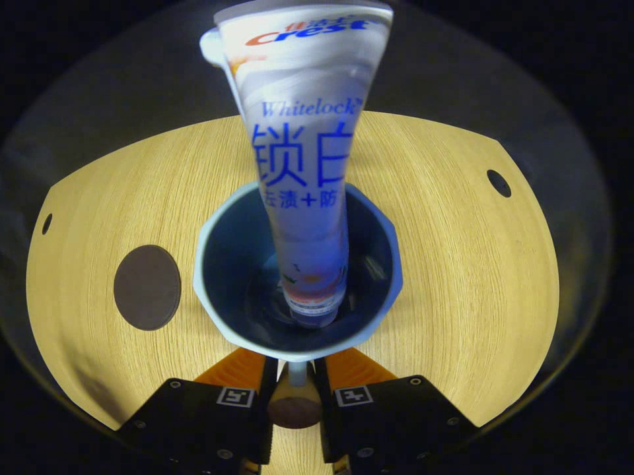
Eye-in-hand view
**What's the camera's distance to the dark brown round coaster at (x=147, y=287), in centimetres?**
Its depth is about 16.3 cm.

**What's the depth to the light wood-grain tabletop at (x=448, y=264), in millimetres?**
192 mm.

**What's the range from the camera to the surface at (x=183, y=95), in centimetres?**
Maybe 18.0 cm.

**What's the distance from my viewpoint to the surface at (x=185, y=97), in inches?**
It's 7.2 in away.

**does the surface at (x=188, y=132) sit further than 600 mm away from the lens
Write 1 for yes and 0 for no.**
0

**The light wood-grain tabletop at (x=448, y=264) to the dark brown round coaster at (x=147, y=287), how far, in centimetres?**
Best guess: 31.8 cm.

